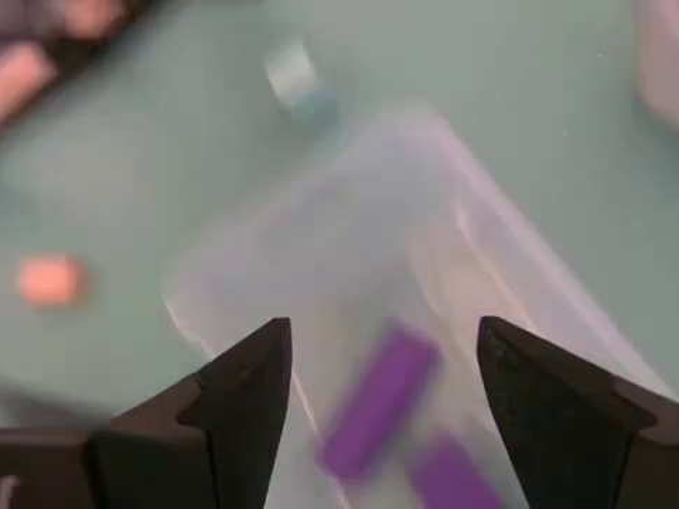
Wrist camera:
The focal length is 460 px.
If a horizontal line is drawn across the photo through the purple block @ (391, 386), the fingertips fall above it.
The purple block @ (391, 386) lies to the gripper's right.
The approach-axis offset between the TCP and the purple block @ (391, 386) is 3.0 in.
